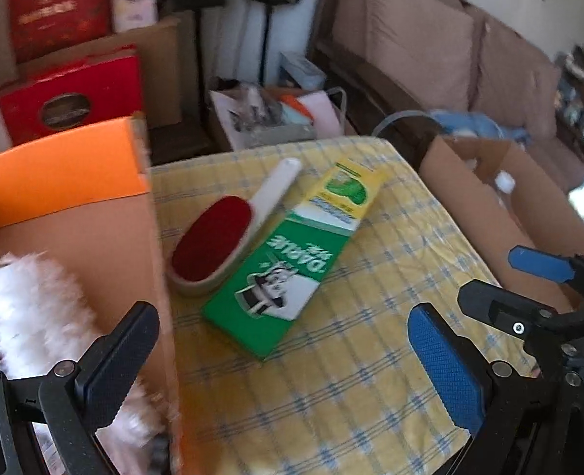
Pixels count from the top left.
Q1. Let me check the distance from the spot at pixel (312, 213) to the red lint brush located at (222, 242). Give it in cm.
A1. Roughly 8.2 cm

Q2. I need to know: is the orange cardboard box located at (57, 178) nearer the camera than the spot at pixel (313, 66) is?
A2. Yes

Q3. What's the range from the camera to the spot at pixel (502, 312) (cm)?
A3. Roughly 10.5 cm

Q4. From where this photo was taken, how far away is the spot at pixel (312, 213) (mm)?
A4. Roughly 261 mm

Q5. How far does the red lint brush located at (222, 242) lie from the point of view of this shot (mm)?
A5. Roughly 251 mm

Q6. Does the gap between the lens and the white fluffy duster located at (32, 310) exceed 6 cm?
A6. Yes

